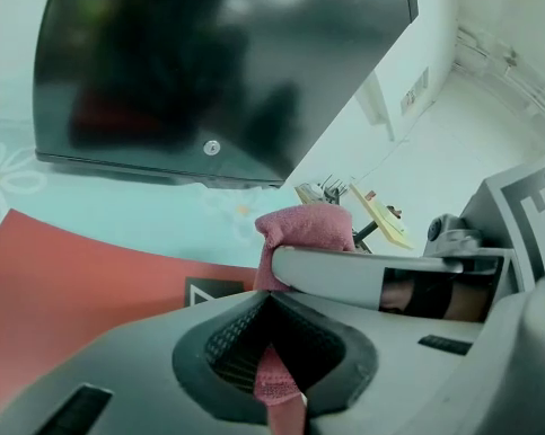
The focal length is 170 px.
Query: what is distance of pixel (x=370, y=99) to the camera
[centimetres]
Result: 114.2
